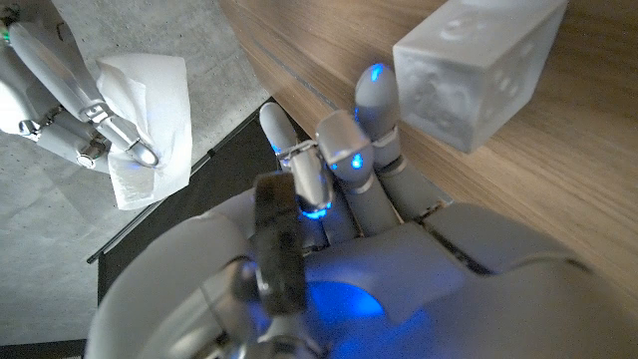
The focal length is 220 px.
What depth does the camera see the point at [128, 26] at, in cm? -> Around 61.1 cm.
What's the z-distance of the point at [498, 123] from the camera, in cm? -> Roughly 12.8 cm from the viewpoint.
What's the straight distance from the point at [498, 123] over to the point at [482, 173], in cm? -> About 9.4 cm.
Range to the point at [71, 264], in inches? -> I'd estimate 36.7 in.
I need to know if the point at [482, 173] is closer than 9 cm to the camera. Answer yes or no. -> no
